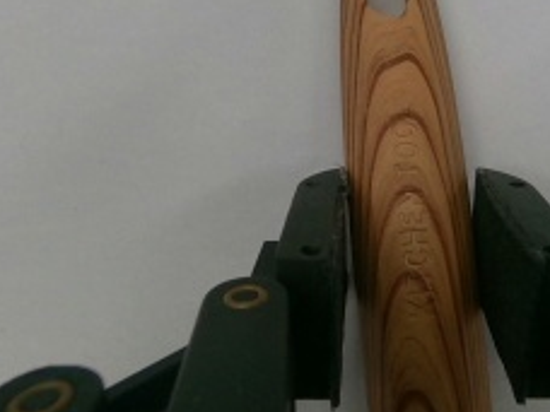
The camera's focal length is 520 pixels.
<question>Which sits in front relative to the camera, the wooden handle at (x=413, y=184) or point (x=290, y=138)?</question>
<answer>wooden handle at (x=413, y=184)</answer>
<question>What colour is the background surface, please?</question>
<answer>Pale grey or off-white</answer>
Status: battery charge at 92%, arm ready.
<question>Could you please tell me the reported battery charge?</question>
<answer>92%</answer>
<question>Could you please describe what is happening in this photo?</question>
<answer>A dark two-jawed gripper is positioned around a wooden handle with visible grain and some stamped lettering. The handle has a hole near its top end, and the background is a plain, pale surface.</answer>
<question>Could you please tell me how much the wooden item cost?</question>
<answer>I'm sorry, but I can't tell its price from the photo.</answer>
